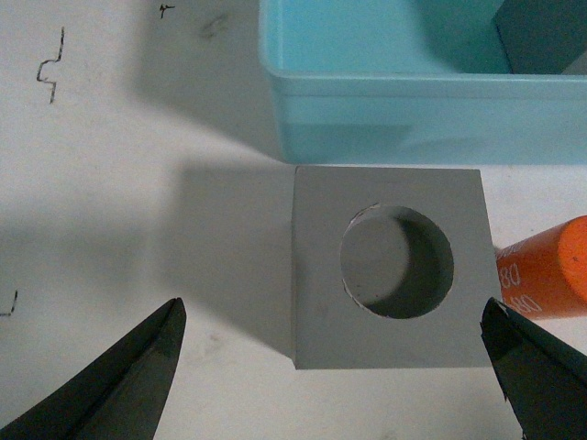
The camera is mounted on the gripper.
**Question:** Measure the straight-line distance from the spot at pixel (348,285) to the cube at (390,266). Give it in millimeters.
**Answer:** My estimate is 23 millimeters.

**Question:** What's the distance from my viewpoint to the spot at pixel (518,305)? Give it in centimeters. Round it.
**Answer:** Maybe 20 centimeters.

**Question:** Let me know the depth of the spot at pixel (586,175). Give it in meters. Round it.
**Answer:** Approximately 0.27 meters.

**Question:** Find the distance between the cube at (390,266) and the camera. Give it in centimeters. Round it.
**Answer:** The depth is 17 centimeters.

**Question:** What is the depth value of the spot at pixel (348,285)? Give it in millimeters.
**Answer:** Approximately 164 millimeters.

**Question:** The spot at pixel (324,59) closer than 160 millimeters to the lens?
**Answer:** No

